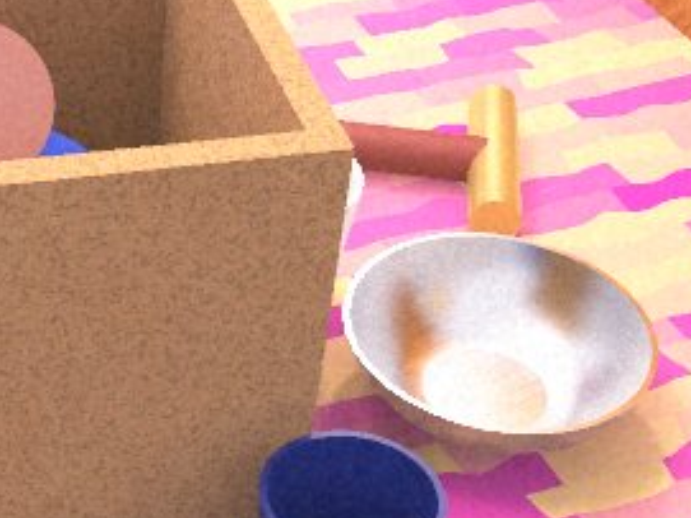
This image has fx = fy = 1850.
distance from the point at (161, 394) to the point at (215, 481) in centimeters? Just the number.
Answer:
5.4
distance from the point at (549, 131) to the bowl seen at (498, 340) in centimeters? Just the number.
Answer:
19.8
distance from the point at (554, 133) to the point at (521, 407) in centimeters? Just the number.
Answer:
23.9
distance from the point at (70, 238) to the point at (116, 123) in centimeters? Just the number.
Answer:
21.5
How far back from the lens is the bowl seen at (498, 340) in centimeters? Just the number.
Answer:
89.4
